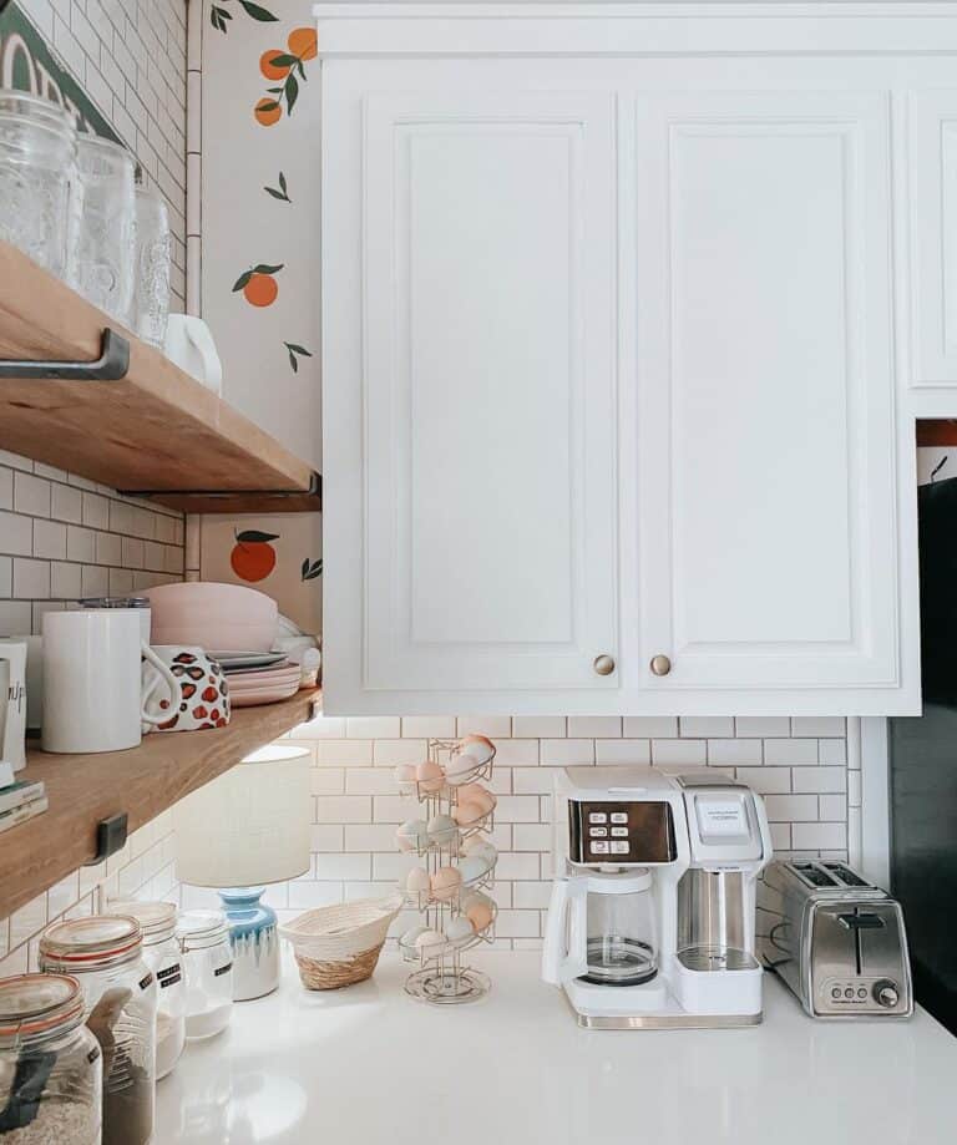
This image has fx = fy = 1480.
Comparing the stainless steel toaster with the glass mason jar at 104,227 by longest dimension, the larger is the stainless steel toaster.
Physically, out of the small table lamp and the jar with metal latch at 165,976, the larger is the small table lamp.
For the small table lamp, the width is 0.17m.
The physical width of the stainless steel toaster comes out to 0.17m.
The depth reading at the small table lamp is 1.92m.
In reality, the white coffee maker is 0.26m wide.
